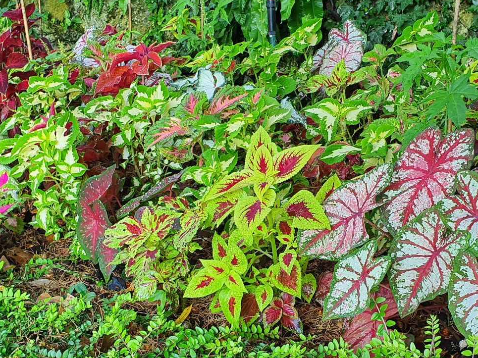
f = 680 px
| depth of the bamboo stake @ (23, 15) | 2.2 m |
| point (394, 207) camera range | 1.4 m |
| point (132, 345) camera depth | 1.4 m |
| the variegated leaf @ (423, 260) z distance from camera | 1.3 m |
